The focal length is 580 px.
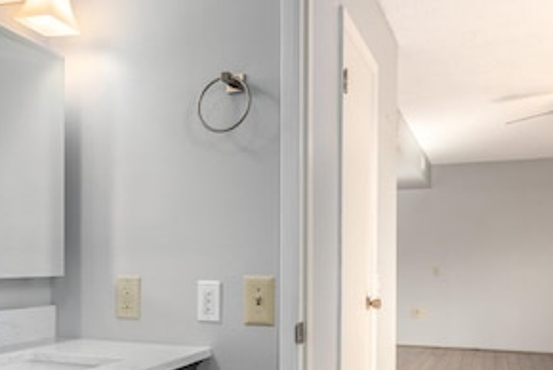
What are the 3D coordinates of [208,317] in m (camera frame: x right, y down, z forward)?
(-0.19, 0.37, 1.60)

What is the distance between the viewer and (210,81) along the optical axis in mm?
1680

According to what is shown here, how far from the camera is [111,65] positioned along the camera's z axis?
1.81 metres

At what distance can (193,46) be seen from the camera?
1.71 meters

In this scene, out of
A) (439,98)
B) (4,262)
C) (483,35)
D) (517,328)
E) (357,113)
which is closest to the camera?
(4,262)

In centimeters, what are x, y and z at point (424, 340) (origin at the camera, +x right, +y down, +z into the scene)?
(193, 205, 746)

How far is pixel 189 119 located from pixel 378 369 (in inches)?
75.3

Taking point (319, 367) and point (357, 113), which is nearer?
point (319, 367)

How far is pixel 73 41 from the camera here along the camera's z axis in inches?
73.9

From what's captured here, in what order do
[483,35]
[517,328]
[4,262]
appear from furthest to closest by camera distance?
1. [517,328]
2. [483,35]
3. [4,262]

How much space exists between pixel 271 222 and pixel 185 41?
0.59 metres

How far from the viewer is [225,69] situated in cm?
167

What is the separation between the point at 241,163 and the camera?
5.30 feet

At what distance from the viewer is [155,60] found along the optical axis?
175 cm

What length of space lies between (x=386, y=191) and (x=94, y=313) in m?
2.00

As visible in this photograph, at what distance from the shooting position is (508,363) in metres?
6.27

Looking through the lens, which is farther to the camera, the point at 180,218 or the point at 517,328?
the point at 517,328

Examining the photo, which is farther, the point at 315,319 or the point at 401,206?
the point at 401,206

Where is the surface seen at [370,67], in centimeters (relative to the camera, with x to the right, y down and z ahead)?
(45, -55, 288)

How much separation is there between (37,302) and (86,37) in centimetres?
84

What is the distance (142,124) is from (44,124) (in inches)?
11.8

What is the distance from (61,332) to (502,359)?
5.95 metres

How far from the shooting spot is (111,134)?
179cm
